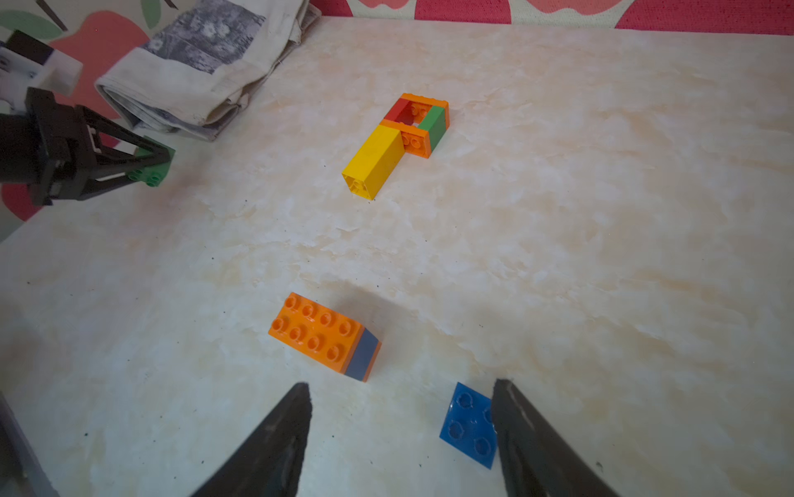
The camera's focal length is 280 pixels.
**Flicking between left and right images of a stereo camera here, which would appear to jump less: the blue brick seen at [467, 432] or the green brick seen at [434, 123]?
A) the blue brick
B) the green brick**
B

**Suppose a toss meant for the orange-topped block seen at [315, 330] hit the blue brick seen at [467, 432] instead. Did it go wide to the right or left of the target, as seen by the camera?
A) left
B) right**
B

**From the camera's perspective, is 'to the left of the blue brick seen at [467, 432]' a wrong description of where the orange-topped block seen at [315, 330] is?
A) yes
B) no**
B

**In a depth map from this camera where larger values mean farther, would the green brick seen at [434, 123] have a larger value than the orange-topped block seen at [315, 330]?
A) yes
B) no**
A

